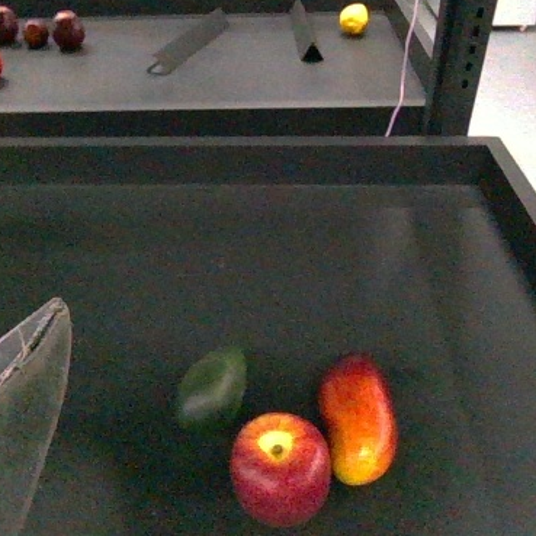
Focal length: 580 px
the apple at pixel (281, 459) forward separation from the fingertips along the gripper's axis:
205 millimetres
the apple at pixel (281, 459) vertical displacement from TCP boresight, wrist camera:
328 millimetres down
